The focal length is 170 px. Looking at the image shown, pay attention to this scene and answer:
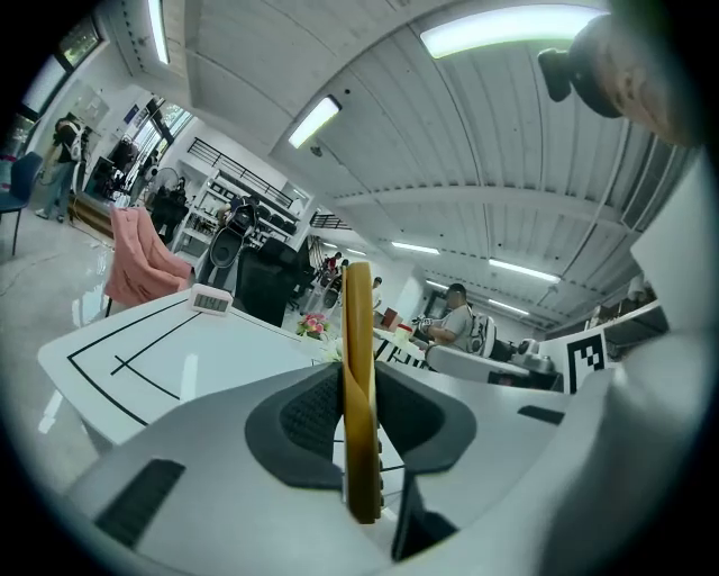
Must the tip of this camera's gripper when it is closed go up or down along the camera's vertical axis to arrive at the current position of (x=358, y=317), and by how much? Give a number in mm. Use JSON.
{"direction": "up", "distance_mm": 31}

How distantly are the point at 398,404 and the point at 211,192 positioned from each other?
3580 millimetres

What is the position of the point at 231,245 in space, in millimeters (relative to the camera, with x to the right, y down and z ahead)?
(-1508, -451, 1751)

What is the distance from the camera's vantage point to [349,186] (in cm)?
320.6

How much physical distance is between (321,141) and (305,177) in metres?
1.39

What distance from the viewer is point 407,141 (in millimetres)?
1654

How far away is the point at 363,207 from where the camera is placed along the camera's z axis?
3786 millimetres

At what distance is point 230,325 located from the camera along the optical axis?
18.55 inches

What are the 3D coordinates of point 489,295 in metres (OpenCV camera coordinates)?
(3.883, 0.357, 4.240)

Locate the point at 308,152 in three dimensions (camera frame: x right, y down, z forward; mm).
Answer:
(-873, -2348, 2538)

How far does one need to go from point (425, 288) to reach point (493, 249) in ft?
8.74

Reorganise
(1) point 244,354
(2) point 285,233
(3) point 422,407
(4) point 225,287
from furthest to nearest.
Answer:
(2) point 285,233 > (4) point 225,287 > (1) point 244,354 > (3) point 422,407

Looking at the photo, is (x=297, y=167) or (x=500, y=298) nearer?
(x=297, y=167)

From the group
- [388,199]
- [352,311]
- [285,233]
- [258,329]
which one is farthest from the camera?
[285,233]

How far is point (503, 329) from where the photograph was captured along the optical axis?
4009 millimetres

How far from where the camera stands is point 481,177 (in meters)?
1.57

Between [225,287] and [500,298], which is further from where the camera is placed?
[500,298]

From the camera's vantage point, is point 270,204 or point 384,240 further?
point 384,240

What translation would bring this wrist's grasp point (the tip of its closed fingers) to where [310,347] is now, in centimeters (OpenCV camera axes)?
(-17.5, 17.6, 46.6)

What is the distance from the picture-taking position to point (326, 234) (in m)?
5.41

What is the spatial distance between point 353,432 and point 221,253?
90.61 inches

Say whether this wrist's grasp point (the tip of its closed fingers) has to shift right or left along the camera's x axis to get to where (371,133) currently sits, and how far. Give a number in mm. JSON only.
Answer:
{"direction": "right", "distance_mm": 174}

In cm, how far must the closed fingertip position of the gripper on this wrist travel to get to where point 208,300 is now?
58.0

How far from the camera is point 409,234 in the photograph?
4.06m

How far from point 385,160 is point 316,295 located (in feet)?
9.88

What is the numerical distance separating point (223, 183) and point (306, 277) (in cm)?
241.2

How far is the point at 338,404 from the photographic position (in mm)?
96
